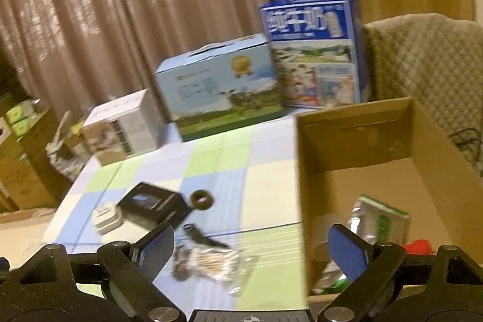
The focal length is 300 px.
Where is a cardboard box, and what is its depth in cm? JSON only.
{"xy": [219, 87], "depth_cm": 69.5}
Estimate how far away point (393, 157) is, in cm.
51.4
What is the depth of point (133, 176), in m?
0.696
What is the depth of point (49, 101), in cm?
166.3
